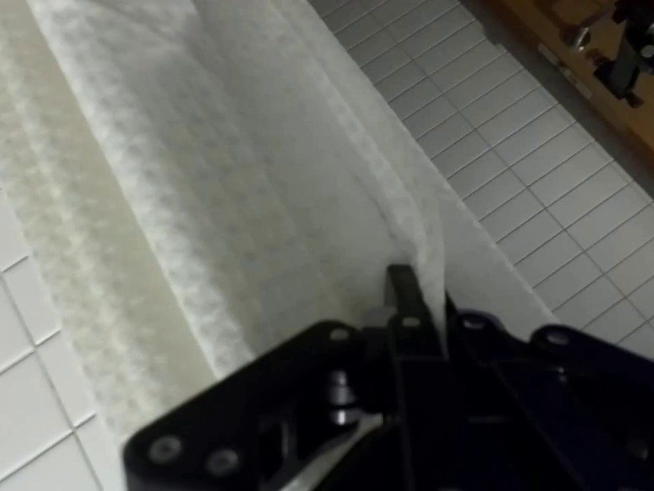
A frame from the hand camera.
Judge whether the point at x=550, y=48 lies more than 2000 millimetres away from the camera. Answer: nope
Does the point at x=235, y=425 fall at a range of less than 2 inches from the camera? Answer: nope
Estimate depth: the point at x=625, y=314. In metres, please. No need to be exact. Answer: 1.31 metres
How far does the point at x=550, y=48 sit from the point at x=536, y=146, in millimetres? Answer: 271 millimetres
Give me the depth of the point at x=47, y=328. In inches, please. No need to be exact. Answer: 16 inches
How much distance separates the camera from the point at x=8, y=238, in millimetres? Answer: 434 millimetres
